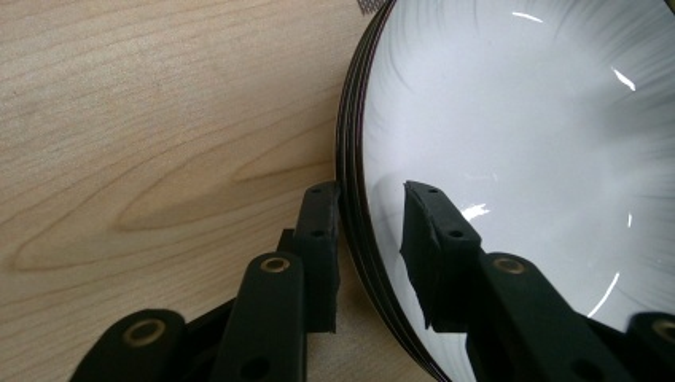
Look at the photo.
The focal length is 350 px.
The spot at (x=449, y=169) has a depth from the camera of 13.2 cm.
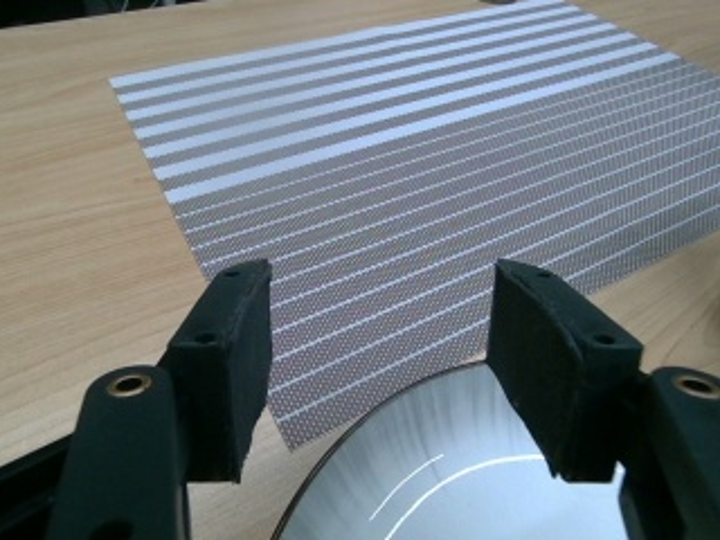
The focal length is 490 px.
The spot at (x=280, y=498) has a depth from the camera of 16.9 cm.
